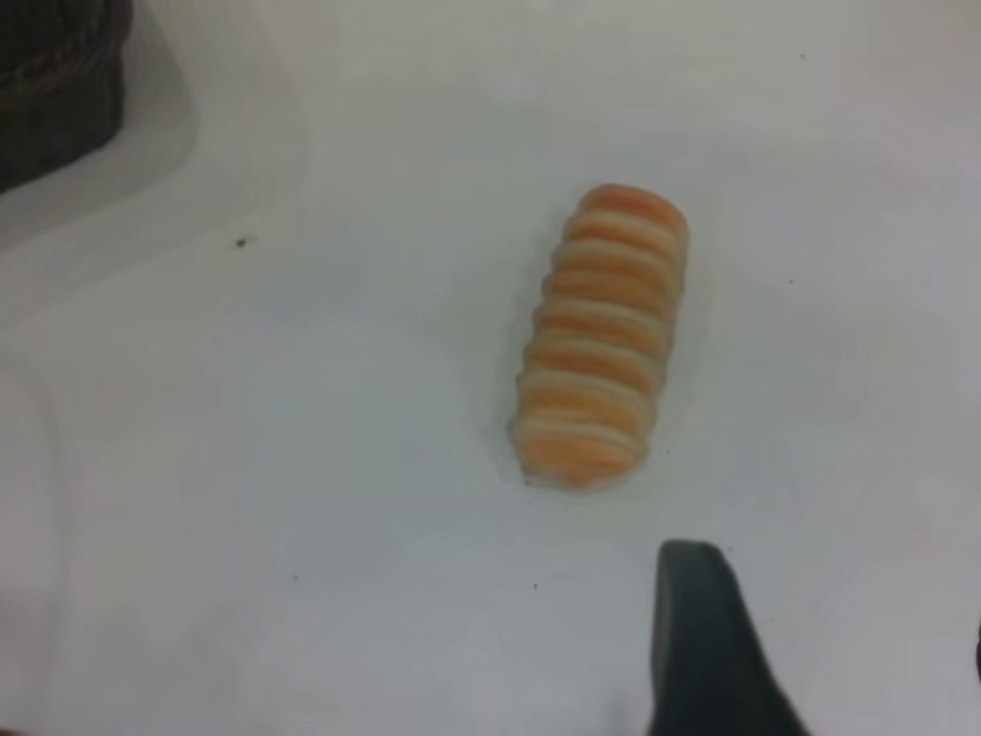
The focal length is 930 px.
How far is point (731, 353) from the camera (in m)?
0.445
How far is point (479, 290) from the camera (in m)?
0.460
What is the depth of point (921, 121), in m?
0.489
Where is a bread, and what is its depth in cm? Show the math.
Position in the image: (590, 382)
Opposite edges: (565, 486), (637, 189)
Size in pixels = sqrt((637 - 565)^2 + (486 - 189)^2) = 306 px
Physical size ≈ 14.2 cm
Distance = focal length * physical size / size in pixels = 930 * 14.2 / 306 = 43.2 cm
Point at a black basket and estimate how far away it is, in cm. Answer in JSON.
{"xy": [59, 45], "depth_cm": 43.2}
